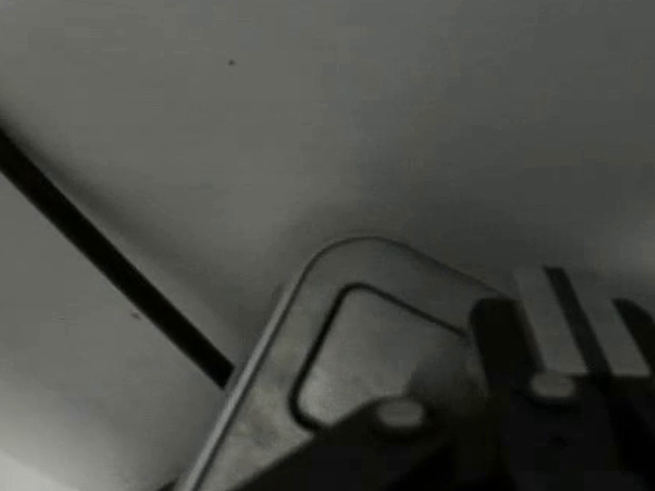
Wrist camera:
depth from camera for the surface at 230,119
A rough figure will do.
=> approximately 21 centimeters
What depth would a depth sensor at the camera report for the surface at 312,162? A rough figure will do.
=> approximately 21 centimeters
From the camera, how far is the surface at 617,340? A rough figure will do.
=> approximately 14 centimeters
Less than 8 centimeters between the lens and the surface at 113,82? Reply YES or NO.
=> NO
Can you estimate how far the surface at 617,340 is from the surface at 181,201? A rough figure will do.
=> approximately 12 centimeters
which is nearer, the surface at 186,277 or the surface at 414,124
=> the surface at 414,124
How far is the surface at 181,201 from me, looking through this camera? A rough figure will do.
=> approximately 24 centimeters
